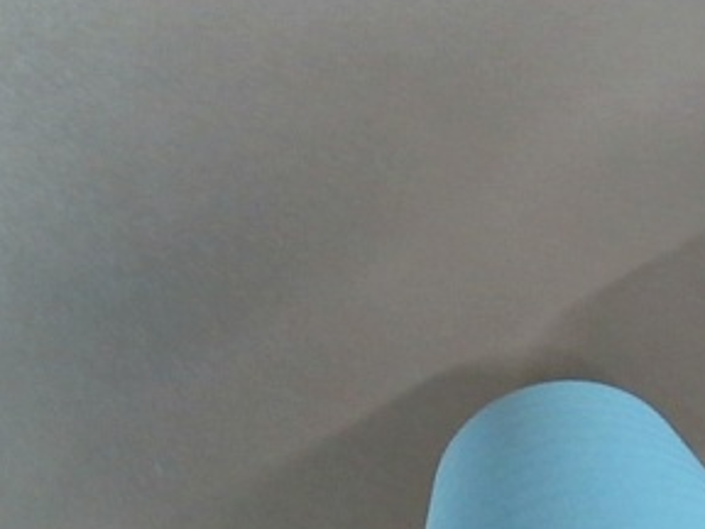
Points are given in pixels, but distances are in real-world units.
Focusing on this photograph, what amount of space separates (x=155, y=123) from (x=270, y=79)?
0.03 meters

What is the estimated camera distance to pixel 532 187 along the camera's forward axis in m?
0.22

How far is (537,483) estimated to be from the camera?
0.559 ft

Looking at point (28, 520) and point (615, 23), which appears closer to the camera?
point (615, 23)

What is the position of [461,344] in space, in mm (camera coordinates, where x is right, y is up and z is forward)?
(27, -20, 232)

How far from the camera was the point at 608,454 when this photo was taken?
179mm

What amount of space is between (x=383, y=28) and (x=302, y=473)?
11.5 cm

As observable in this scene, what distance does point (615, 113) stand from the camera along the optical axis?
0.683 feet

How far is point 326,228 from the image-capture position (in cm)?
22.5

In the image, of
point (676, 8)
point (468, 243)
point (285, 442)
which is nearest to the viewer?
point (676, 8)

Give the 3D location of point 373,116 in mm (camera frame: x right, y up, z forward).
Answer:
(5, 32, 215)

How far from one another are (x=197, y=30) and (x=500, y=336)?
0.318 feet

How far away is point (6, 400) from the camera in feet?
0.82

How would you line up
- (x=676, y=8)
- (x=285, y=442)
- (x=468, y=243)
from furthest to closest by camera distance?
(x=285, y=442) > (x=468, y=243) > (x=676, y=8)

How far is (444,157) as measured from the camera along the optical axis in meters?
0.22

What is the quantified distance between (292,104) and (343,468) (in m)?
0.10

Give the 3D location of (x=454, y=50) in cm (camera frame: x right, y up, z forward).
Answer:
(2.2, 4.5, 20.8)

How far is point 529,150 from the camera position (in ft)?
0.70

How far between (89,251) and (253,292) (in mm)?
39

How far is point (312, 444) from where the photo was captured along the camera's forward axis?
247 millimetres

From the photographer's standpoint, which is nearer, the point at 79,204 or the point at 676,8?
the point at 676,8

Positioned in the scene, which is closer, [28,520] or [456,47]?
[456,47]

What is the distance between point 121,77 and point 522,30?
0.286ft
